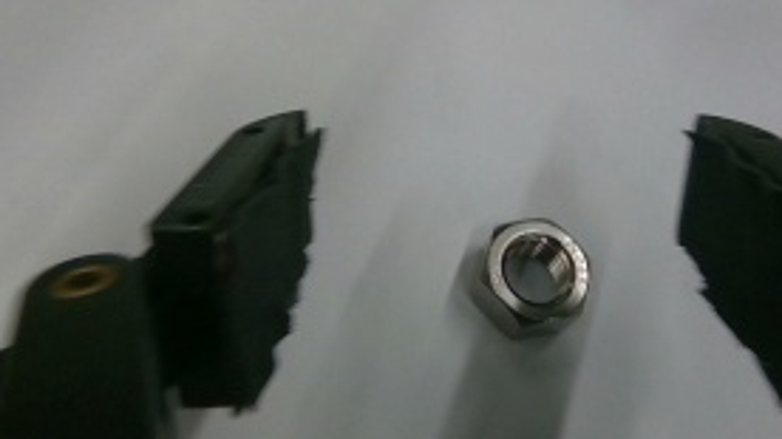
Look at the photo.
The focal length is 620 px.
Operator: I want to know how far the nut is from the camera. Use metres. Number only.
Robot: 0.115
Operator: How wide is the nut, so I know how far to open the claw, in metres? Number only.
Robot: 0.022
